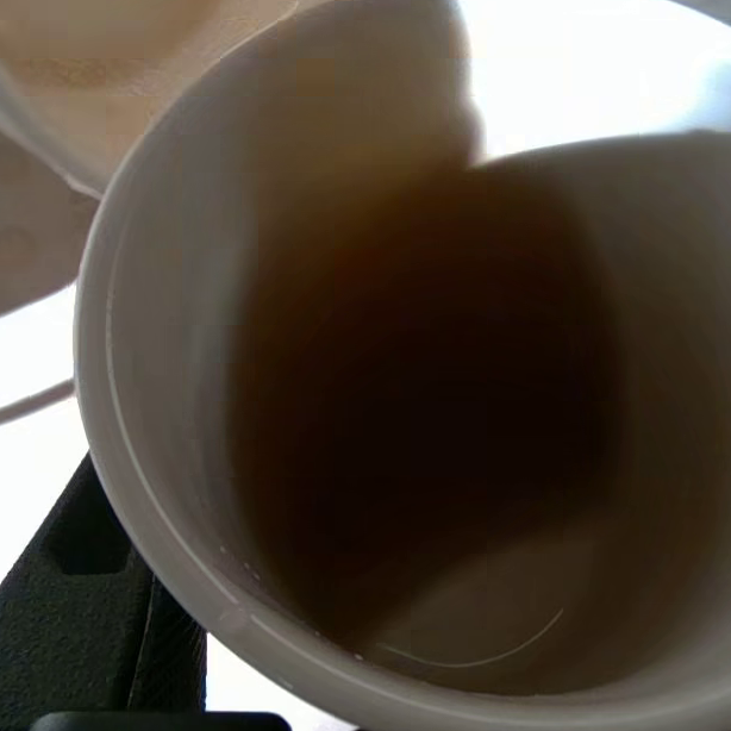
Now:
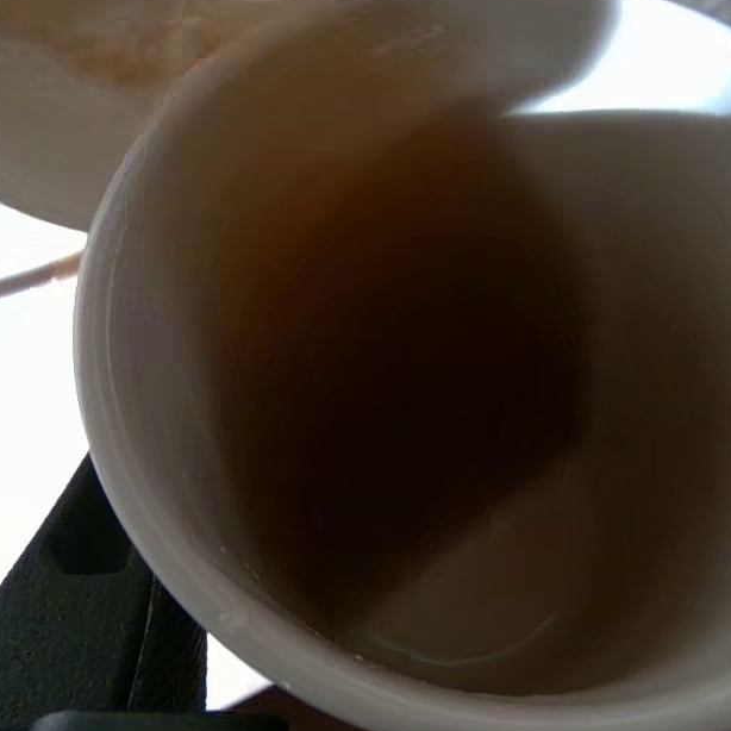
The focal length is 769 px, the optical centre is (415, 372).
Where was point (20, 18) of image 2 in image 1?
[95, 83]
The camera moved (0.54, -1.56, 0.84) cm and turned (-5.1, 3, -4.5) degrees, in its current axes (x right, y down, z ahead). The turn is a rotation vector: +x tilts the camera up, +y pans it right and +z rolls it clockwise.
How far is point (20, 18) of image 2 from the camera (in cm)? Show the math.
Match in image 1: (95, 83)
Lens distortion: small
Corrected for the turn = (95, 83) rotated by (5.1, -3, 4.5) degrees = (61, -34)
Parallax in y = -34 - 18 = -52 px
Pixels from centre = -34 - 372 = -406 px
Depth = (focal length * move down - pixels from centre * move ahead) / parallax = (769 * (-1.56) - (-406) * 0.84) / (-52) = (-1199.64 - (-341.04)) / (-52) = -858.6 / (-52) = 16.5 cm
